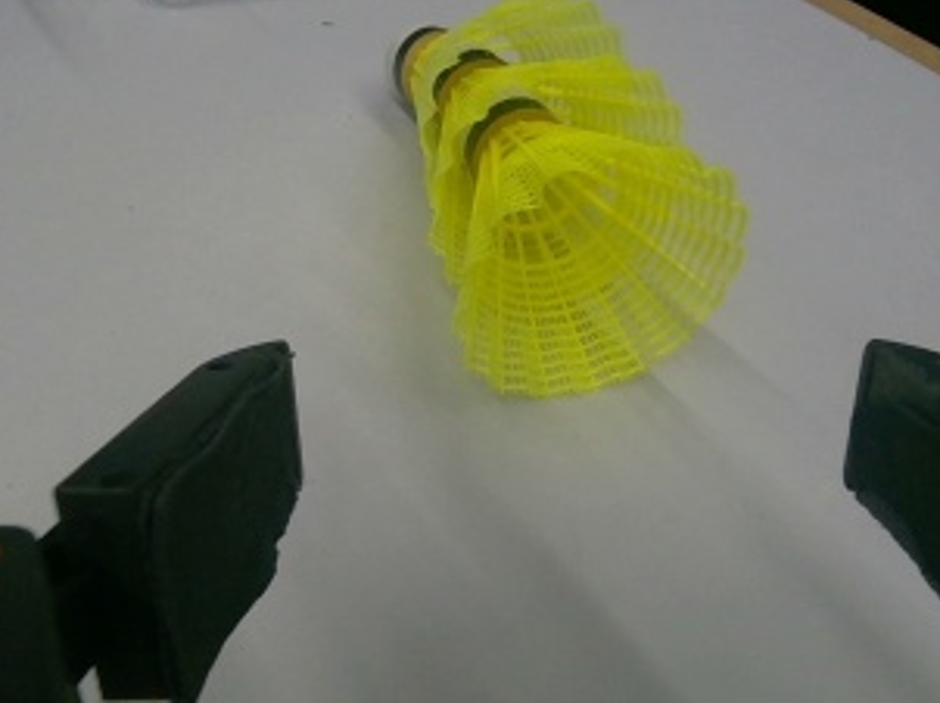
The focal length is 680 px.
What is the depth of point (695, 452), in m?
0.155
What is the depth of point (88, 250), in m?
0.164
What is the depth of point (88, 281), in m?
0.158
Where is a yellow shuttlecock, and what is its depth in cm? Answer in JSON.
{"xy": [552, 222], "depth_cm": 17.5}
